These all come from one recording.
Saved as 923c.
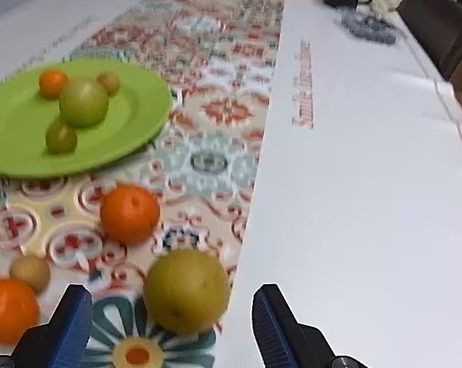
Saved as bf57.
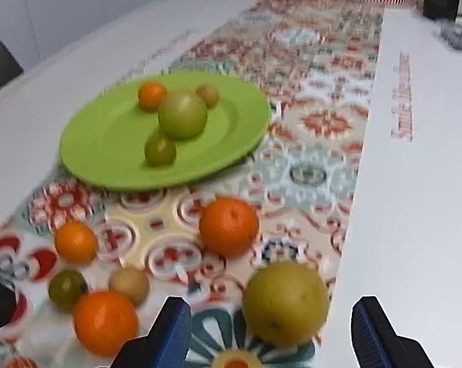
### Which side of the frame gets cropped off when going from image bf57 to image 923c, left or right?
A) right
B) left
B) left

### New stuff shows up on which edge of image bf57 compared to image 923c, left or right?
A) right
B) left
B) left

